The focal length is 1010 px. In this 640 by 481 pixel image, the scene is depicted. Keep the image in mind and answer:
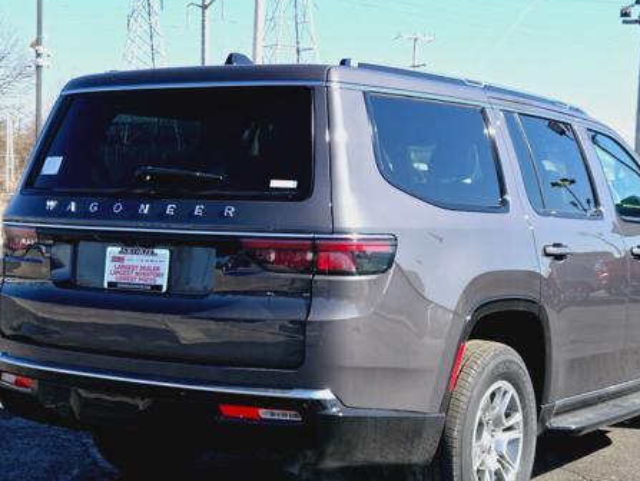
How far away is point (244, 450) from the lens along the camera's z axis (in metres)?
3.69

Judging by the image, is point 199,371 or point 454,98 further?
point 454,98

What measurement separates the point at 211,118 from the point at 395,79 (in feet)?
2.55

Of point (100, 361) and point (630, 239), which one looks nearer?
point (100, 361)

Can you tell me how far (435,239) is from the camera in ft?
12.8

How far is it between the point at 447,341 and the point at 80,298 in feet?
4.76

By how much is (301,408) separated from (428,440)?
1.87 ft

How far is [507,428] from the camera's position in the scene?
440 cm

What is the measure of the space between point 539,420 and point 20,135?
2311 inches

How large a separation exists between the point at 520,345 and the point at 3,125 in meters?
55.0

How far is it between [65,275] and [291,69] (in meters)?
1.23

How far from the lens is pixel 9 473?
5.14 m

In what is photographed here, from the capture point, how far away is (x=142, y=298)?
385 cm

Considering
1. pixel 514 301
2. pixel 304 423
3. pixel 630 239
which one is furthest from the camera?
pixel 630 239

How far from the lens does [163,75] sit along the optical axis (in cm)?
421

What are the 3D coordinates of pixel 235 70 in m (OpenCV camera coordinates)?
(-0.33, -0.67, 4.01)

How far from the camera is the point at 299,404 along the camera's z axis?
11.6 feet

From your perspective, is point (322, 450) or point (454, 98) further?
point (454, 98)

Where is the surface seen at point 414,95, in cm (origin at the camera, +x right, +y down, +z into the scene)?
(40, -61, 424)

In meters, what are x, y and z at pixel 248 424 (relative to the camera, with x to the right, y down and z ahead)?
(-0.26, 0.66, 3.63)

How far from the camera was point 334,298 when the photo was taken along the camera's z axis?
3.57 m

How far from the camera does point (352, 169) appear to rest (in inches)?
147

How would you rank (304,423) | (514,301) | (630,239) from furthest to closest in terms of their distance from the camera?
(630,239)
(514,301)
(304,423)
